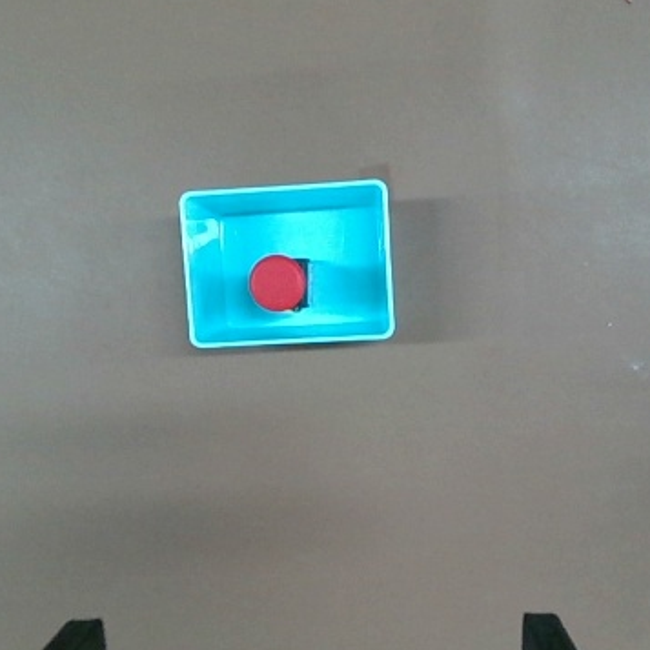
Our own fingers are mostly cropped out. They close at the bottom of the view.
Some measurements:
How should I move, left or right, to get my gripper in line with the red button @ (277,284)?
left
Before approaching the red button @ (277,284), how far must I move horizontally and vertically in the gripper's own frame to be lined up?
left: 4.8 cm, up: 9.0 cm
